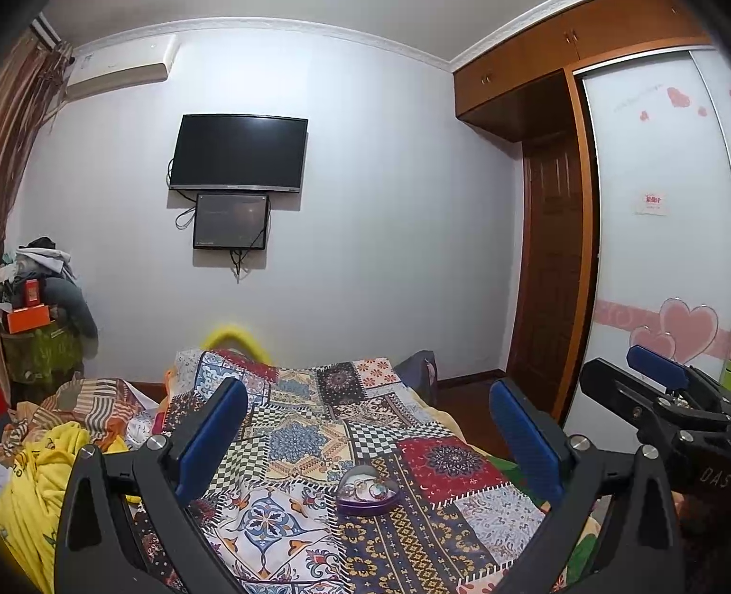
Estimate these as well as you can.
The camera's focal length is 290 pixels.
At which pixel can you see the purple heart-shaped jewelry box, and how far away, in mm?
=> (366, 493), 384 millimeters
Quick one: depth of the TV near (238, 153)?
=> About 1279 millimeters
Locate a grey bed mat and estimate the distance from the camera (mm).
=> Grey bed mat not found
What's the distance to the spot at pixel (561, 470) from the camera position?
=> About 60 millimeters
Depth to the patchwork bedspread near (292, 438), please.
=> About 529 millimeters
is the spot at pixel (365, 521) further away than 150 millimeters from cam
=> Yes
